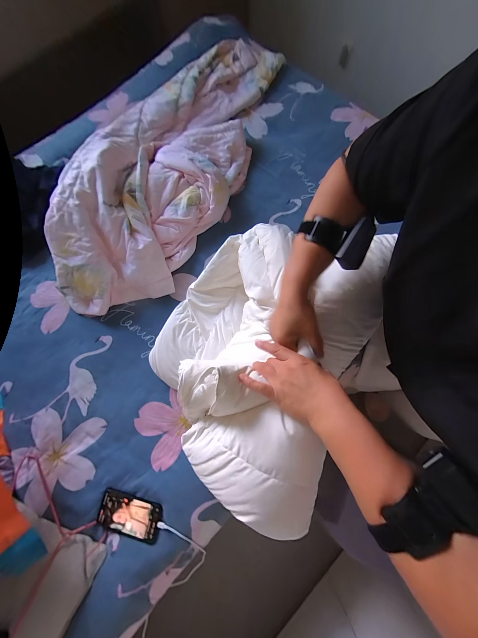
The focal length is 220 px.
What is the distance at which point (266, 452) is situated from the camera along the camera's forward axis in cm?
30.2

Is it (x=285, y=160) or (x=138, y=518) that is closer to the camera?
(x=138, y=518)

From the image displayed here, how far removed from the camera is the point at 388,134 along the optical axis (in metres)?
0.235

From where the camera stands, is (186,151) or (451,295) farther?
(186,151)

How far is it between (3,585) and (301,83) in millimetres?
1740

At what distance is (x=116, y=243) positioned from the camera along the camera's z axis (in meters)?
0.667

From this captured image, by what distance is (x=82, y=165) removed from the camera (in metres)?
0.661

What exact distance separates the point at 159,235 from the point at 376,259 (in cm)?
63.2

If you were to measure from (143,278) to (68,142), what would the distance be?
0.719 metres

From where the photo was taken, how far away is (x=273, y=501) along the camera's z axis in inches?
11.55

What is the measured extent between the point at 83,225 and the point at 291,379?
715mm

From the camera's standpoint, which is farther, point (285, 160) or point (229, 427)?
point (285, 160)

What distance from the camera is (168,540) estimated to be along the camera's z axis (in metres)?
0.540

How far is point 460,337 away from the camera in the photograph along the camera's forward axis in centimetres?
21.0

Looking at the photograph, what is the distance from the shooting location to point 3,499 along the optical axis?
0.469 metres

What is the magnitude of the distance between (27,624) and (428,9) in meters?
1.292

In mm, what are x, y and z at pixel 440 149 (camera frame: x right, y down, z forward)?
(155, -131, 170)

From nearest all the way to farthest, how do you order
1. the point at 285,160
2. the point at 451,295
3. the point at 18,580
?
the point at 451,295 → the point at 18,580 → the point at 285,160

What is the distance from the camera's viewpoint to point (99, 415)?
0.656m

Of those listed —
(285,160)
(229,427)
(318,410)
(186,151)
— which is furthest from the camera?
(285,160)

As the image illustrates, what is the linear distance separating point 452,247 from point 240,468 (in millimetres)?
346

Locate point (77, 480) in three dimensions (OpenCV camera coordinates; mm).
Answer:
(-443, 443, 605)

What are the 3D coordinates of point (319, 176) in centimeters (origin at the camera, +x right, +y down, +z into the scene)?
(29.2, -51.9, 80.4)
